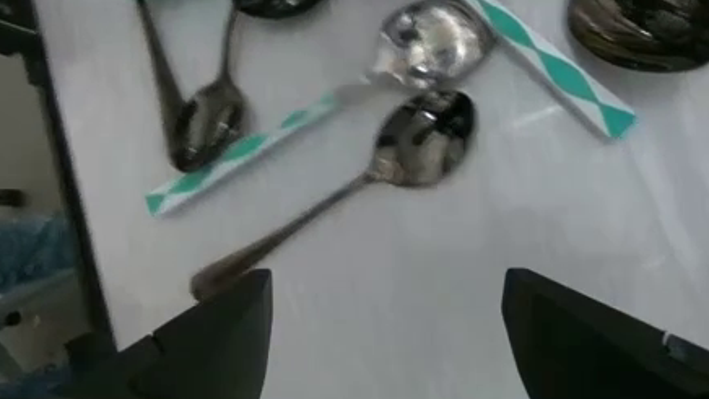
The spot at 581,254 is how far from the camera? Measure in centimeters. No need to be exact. It's about 23 cm away.
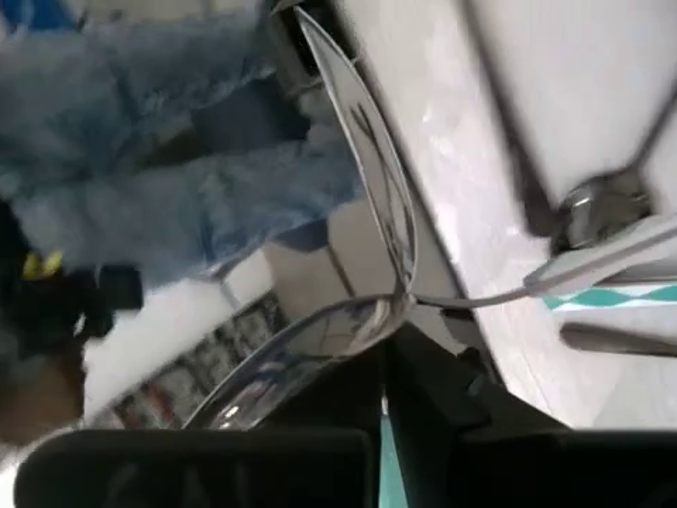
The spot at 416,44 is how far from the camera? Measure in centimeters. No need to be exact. It's about 23 cm away.
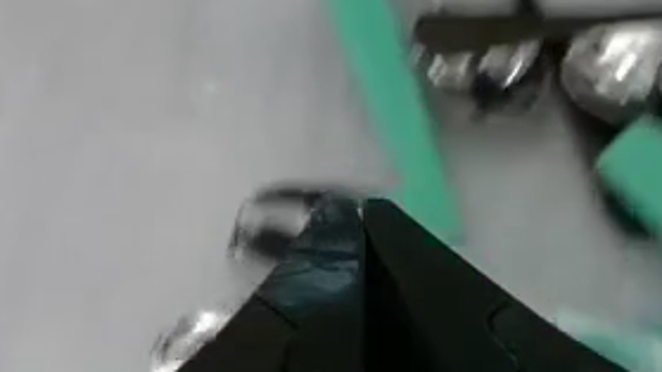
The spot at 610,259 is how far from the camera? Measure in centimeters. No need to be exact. It's about 22 cm away.
